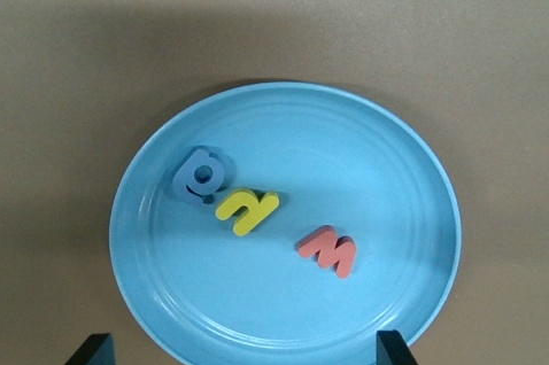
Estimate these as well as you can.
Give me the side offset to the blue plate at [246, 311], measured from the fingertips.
0.7 cm left
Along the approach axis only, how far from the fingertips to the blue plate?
Roughly 11.7 cm
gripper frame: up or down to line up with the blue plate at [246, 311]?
Down
